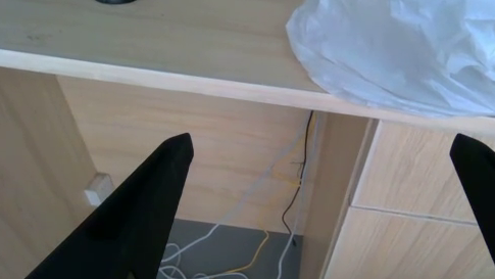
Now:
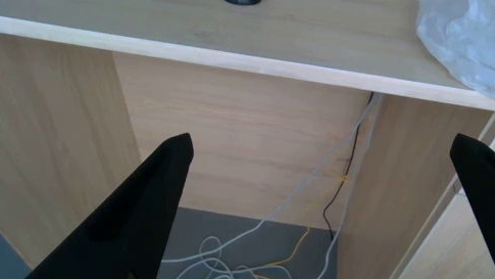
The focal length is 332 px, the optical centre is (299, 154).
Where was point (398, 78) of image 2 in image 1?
[243, 81]
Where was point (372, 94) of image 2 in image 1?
hidden
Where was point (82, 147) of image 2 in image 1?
[13, 155]
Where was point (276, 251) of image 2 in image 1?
[236, 258]
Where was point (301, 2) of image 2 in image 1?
[179, 0]
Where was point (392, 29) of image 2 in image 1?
[269, 26]
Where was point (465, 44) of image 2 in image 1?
[322, 41]
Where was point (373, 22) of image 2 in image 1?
[250, 20]
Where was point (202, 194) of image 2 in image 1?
hidden
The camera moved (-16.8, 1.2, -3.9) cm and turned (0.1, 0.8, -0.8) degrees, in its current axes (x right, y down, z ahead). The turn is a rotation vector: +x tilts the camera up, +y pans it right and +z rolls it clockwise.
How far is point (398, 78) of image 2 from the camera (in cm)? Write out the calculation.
Same point in image 1: (243, 81)
Lens distortion: small
Corrected for the turn = (243, 81) rotated by (-0.1, -0.8, 0.8) degrees = (239, 81)
Parallax in x = 239 − 398 = -159 px
Pixels from centre = 239 − 299 = -60 px
Depth = (focal length × move right − pixels from centre × move ahead) / parallax = (332 × (-16.8) − (-60) × (-3.9)) / (-159) = (-5577.6 − 234) / (-159) = -5811.6 / (-159) = 36.6 cm
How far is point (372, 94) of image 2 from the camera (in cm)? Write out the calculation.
Same point in image 1: hidden, so can't triangulate
Depth by eye ≈ 93.4 cm
